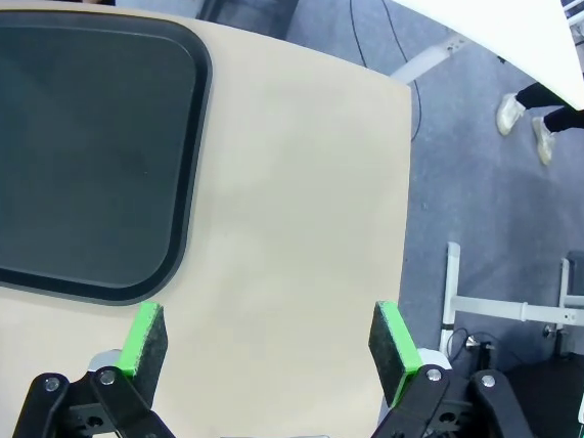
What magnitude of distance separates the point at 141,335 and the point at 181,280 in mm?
204

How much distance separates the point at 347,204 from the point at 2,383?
38.6cm

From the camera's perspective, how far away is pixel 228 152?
332 mm

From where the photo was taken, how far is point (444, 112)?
143.0 centimetres

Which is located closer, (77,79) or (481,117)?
(77,79)

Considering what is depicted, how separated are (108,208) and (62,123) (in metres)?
0.093

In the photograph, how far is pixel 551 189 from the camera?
5.424 ft

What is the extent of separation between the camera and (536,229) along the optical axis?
1.574 metres

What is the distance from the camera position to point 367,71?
39.1cm

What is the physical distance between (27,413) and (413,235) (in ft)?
4.440

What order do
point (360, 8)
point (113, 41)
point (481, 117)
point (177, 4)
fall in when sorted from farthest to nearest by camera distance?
point (481, 117) > point (360, 8) > point (177, 4) > point (113, 41)

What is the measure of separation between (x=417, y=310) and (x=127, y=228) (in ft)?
4.013

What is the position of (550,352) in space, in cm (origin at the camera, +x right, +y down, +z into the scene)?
(142.6, 72.6, 157.3)

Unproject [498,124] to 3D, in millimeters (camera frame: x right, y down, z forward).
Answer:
(981, -449, 1522)

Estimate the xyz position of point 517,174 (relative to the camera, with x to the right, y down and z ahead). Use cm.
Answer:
(109.3, -21.8, 155.3)

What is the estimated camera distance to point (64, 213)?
277 mm

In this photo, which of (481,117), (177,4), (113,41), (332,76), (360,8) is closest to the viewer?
(113,41)

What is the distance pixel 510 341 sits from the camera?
57.25 inches

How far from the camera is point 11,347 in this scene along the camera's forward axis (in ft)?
0.819

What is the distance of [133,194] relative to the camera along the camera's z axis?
298 millimetres

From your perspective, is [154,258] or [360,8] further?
[360,8]

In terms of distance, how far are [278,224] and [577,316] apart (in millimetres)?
1031

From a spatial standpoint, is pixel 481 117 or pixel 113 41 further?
pixel 481 117
